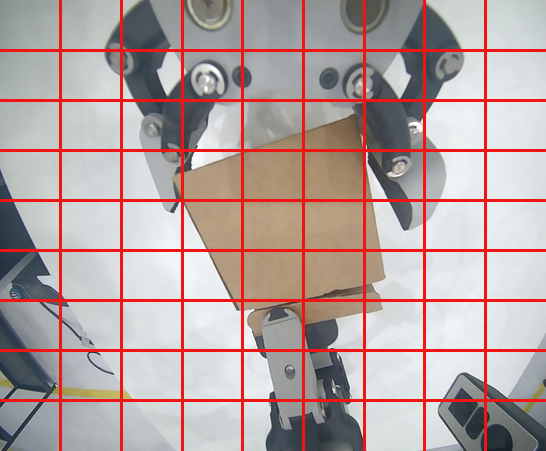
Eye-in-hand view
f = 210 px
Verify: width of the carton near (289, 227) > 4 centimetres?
Yes
